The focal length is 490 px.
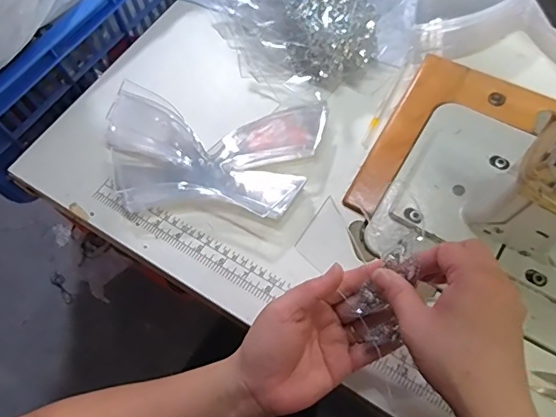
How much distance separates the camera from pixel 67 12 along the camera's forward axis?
0.537m

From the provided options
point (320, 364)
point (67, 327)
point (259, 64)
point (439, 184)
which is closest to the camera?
point (320, 364)

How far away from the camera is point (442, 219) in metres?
0.442

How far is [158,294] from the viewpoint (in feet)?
3.973

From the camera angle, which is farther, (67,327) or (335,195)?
(67,327)

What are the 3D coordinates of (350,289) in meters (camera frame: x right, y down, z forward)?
(0.056, 0.062, 0.372)

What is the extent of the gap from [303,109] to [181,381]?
0.285 metres

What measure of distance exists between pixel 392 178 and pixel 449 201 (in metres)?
0.058

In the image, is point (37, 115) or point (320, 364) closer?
point (320, 364)

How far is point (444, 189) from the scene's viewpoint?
45.1cm

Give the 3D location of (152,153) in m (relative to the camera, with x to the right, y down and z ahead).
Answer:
(-0.124, -0.055, 0.484)

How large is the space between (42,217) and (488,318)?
4.192 ft

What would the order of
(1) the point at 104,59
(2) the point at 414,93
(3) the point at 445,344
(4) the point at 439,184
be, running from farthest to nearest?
(1) the point at 104,59 → (2) the point at 414,93 → (4) the point at 439,184 → (3) the point at 445,344

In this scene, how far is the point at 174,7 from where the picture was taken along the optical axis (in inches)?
24.06

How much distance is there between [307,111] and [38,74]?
0.958ft

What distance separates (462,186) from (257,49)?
27.8 cm

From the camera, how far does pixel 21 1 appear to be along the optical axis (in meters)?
0.450

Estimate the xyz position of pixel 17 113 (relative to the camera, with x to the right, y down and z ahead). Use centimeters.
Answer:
(-29.7, -10.8, 55.4)

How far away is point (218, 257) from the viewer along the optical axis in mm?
455

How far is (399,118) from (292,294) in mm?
237

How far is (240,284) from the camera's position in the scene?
17.46 inches

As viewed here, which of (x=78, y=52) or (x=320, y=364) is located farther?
(x=78, y=52)

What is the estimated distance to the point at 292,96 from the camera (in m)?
0.533
